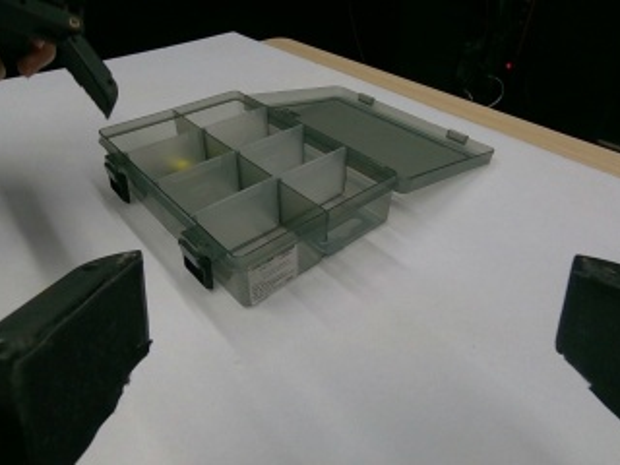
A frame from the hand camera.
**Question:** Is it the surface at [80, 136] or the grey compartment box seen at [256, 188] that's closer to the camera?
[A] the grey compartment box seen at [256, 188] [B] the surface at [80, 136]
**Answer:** [A] the grey compartment box seen at [256, 188]

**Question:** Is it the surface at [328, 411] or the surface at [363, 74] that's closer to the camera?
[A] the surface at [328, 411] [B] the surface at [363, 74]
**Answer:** [A] the surface at [328, 411]

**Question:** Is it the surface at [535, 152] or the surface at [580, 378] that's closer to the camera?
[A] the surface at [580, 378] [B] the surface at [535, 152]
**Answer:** [A] the surface at [580, 378]

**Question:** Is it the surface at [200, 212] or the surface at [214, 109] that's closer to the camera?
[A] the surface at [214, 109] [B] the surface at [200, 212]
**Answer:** [B] the surface at [200, 212]

